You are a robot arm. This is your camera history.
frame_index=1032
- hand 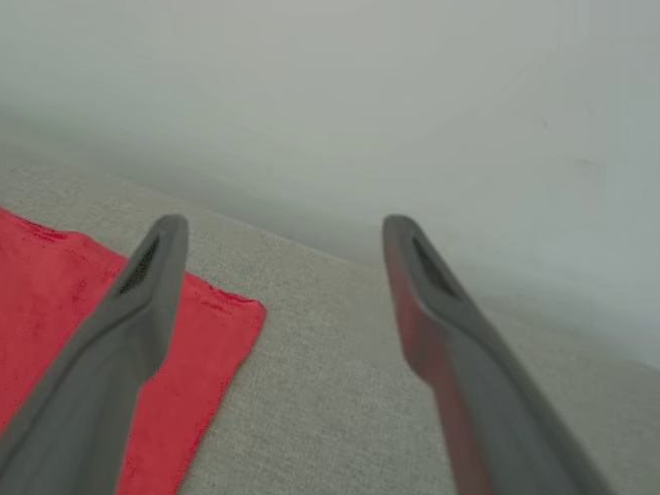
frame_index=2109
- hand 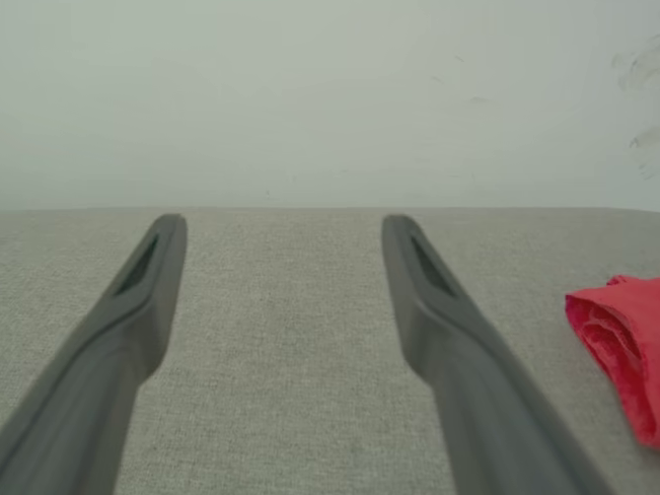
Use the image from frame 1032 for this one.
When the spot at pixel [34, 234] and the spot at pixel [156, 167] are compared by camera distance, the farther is the spot at pixel [156, 167].
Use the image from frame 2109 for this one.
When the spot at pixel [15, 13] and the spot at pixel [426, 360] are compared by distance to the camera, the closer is the spot at pixel [426, 360].
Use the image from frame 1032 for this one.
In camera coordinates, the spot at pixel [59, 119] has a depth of 55.5 cm.
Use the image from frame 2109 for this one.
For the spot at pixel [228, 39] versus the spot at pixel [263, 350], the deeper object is the spot at pixel [228, 39].
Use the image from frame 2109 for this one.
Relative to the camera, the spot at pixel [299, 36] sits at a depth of 58.7 cm.
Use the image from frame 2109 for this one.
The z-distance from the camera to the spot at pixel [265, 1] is 56.9 cm.
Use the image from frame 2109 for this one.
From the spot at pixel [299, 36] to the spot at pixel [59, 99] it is 34.6 cm.
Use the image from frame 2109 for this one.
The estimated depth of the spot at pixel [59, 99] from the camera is 63.4 cm.
